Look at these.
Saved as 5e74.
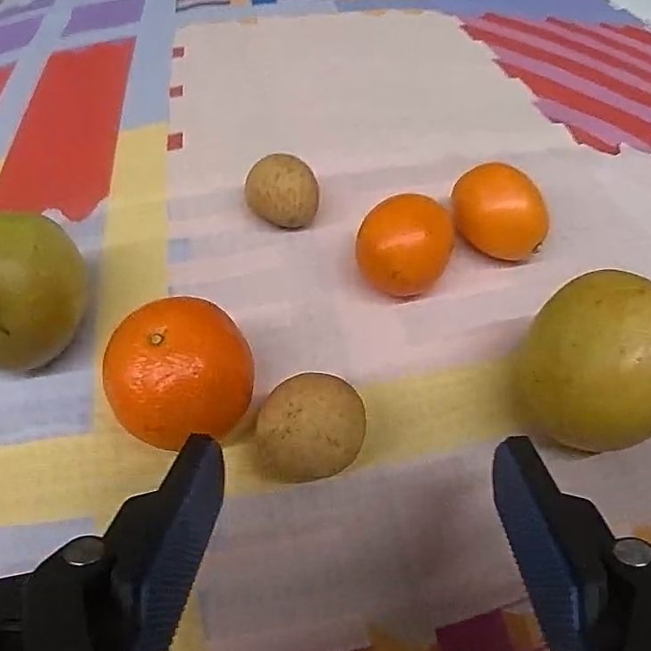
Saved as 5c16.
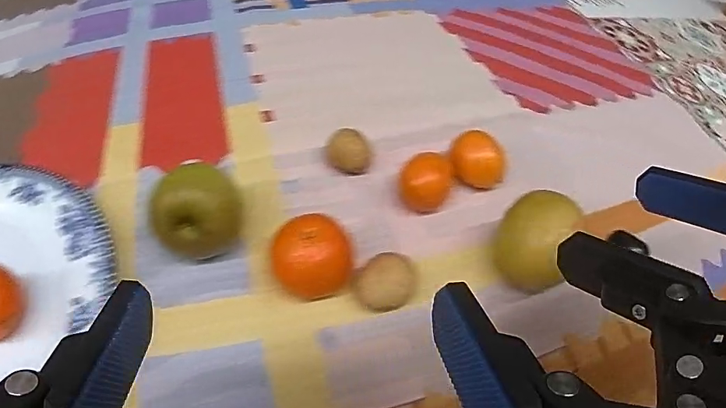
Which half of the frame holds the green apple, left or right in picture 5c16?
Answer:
left
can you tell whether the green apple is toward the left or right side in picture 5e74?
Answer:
left
